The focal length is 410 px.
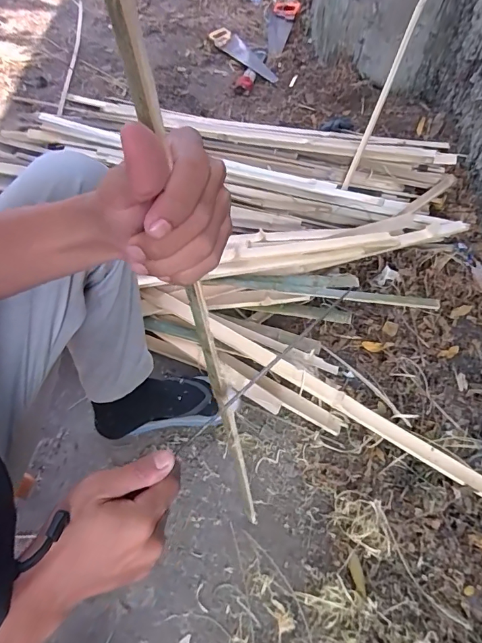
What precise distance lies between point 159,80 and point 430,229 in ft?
3.90

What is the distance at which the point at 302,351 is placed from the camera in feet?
2.71

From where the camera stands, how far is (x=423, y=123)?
117.2 centimetres

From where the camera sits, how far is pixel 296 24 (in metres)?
1.76

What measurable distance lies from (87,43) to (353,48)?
1.04 metres

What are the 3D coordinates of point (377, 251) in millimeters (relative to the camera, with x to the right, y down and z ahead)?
(301, -155, 902)

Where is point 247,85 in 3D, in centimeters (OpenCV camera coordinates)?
(2.5, -84.4, 146.6)

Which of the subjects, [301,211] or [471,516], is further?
[301,211]

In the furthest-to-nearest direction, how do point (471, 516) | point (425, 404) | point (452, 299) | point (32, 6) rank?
1. point (32, 6)
2. point (452, 299)
3. point (425, 404)
4. point (471, 516)

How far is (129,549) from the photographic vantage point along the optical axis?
0.30m

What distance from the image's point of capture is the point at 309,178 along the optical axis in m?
1.03

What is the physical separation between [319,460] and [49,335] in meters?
0.54

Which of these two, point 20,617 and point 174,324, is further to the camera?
point 174,324

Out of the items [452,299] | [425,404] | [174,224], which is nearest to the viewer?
[174,224]

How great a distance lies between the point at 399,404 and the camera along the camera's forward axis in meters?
0.78

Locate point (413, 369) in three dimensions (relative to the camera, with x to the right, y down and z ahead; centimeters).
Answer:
(34.1, 9.4, 80.9)

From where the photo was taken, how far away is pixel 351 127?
1212 millimetres

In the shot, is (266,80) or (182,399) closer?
(182,399)

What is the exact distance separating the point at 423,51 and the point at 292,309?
1045 mm

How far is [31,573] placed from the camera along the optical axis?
28.6 centimetres

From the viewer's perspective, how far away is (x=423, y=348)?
844 millimetres

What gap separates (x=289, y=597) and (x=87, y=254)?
1.984 ft

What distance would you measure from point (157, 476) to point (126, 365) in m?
0.32
